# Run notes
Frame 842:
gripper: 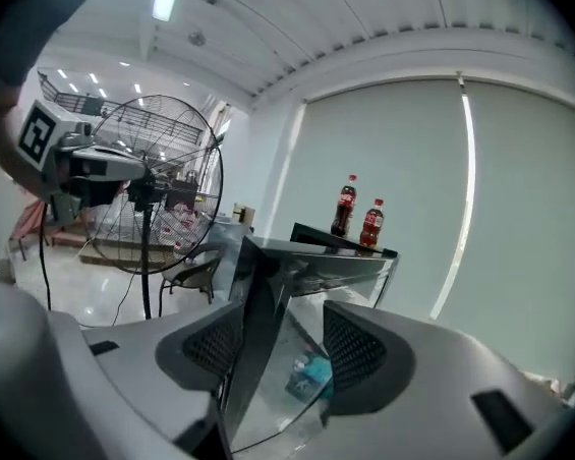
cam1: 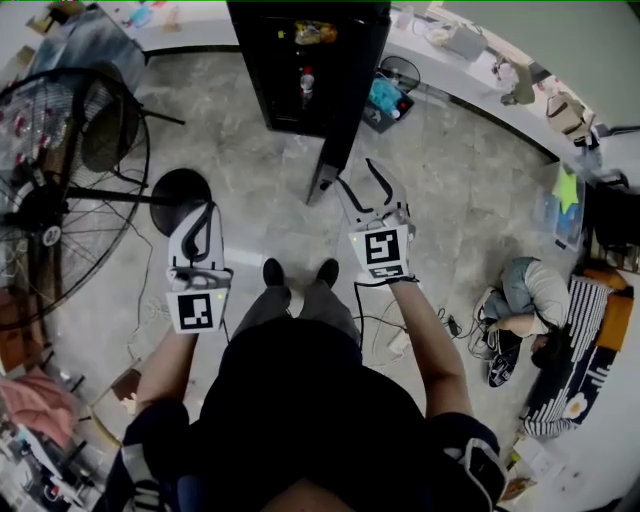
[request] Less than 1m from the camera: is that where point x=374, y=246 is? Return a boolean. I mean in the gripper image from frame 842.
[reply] True
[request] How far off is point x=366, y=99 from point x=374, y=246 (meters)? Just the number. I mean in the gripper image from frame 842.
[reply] 1.56
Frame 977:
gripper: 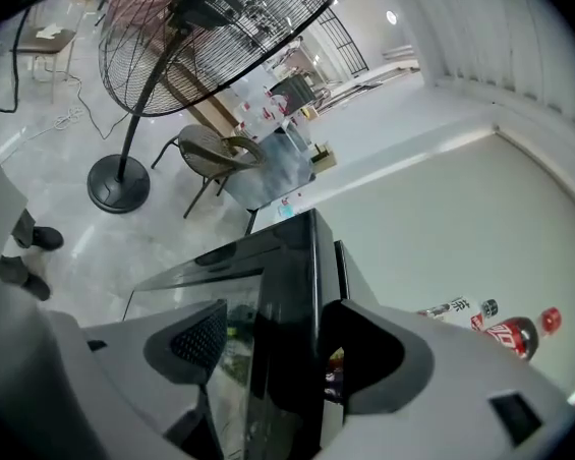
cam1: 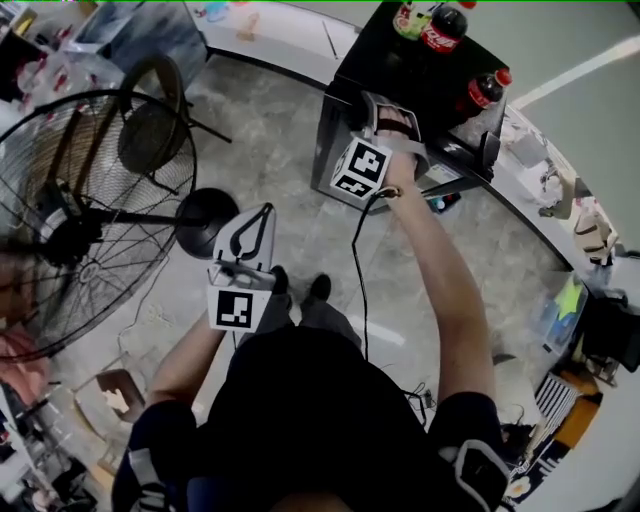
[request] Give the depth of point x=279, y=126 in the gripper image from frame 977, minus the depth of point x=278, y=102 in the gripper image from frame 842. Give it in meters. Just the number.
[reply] -0.80
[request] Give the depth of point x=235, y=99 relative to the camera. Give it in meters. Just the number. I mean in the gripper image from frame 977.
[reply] 1.64
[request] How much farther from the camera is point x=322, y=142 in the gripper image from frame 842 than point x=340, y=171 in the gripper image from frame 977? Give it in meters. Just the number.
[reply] 0.30
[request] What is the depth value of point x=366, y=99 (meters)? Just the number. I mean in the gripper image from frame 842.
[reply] 1.14
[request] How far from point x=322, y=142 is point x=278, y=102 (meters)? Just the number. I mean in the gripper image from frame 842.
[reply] 1.06
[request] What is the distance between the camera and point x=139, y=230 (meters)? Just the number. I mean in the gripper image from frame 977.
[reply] 0.72
